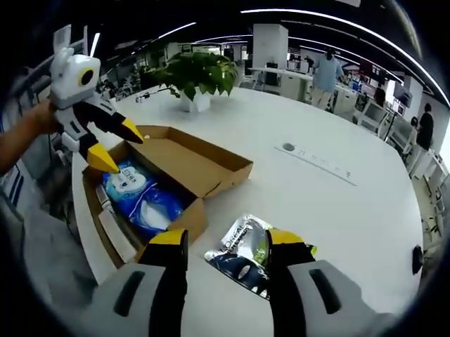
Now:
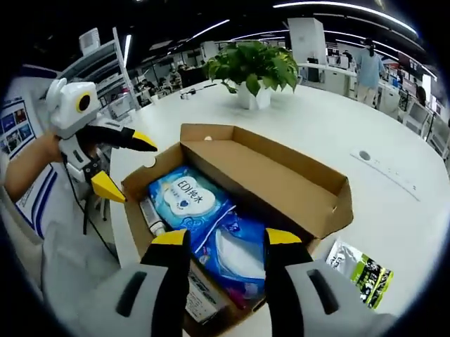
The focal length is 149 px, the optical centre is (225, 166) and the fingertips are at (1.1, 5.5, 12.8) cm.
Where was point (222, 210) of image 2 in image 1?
[147, 186]
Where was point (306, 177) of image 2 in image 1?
[215, 162]
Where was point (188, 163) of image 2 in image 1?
[132, 156]
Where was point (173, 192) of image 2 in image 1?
[118, 177]
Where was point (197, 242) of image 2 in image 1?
[130, 209]
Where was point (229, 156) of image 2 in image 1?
[159, 150]
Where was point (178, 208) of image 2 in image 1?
[120, 187]
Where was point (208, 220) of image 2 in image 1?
[139, 194]
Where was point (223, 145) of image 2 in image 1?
[157, 142]
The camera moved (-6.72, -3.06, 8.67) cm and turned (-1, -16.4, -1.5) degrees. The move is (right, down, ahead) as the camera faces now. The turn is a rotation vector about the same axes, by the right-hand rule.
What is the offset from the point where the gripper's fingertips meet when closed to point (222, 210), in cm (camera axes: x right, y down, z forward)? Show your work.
In image 1: (147, 186)
Lens distortion: small
With the camera's turn undone = (147, 186) rotated by (1, 16.4, 1.5) degrees = (195, 180)
Shift in y = 180 − 210 = -30 px
Pixels from centre = 180 − 166 = 14 px
Depth = (focal length × move down − pixels from centre × move ahead) ÷ shift = (149 × (-3.06) − 14 × 8.67) ÷ (-30) = (-455.94 − 121.38) ÷ (-30) = -577.32 ÷ (-30) = 19.2 cm
Right of the camera ≈ -0.4 cm
Down from the camera ≈ 6.0 cm
Offset = (right, down, depth) − fingertips = (-0.4, 6.0, 19.2) − (1.1, 5.5, 12.8) = (-1.5, 0.5, 6.4) cm
Is that point where the fingertips would close? no
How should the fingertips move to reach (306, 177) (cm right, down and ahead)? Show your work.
In image 1: (215, 162)
Lens distortion: too large to triangulate
Estimated depth ≈ 25.4 cm
Right of the camera ≈ 15.4 cm
Down from the camera ≈ 2.3 cm
Offset = (right, down, depth) − fingertips = (15.4, 2.3, 25.4) − (1.1, 5.5, 12.8) = (14.3, -3.2, 12.6) cm
Is that point where the fingertips would close? no
